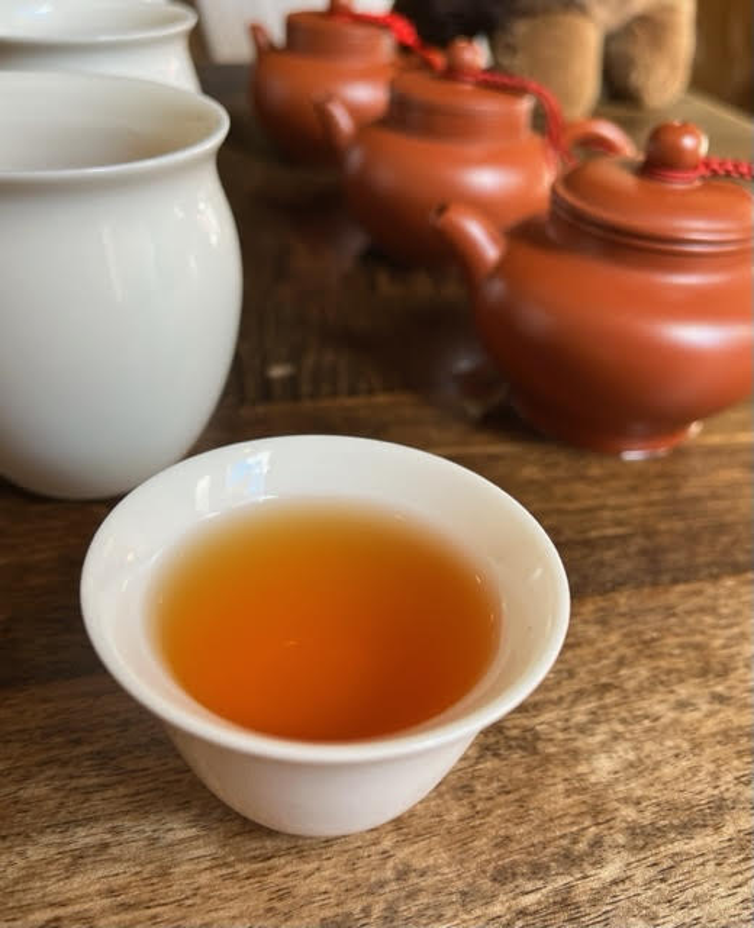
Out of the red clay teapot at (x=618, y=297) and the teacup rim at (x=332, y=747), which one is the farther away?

the red clay teapot

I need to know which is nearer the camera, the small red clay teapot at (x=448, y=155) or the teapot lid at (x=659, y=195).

the teapot lid

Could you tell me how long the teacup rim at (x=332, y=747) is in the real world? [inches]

2.6in

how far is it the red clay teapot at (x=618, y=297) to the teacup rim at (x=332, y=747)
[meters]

0.129m

